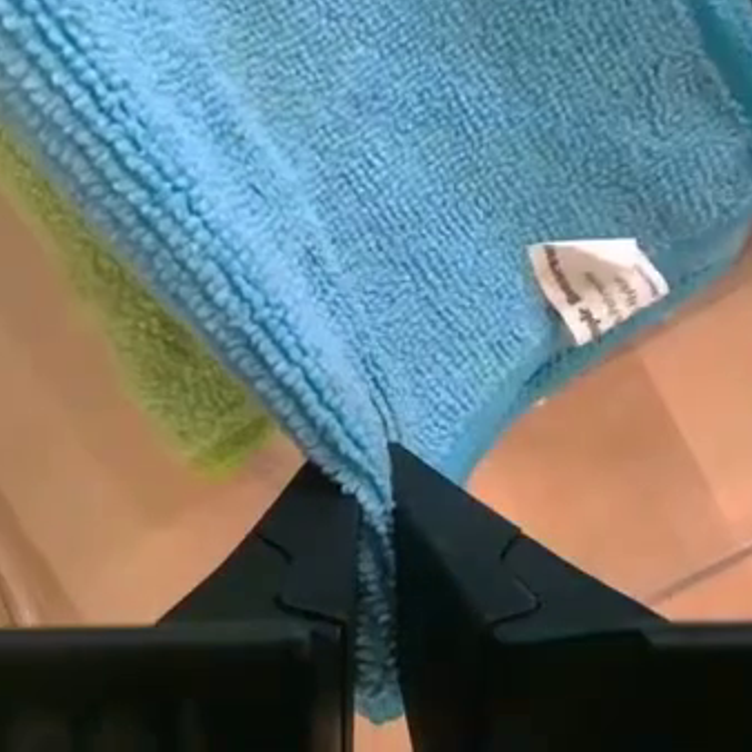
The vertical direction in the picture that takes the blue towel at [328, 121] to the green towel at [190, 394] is down.
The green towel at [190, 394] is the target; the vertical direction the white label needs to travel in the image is down.
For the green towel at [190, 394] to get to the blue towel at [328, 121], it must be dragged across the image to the right.
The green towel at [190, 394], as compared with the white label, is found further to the left in the image.
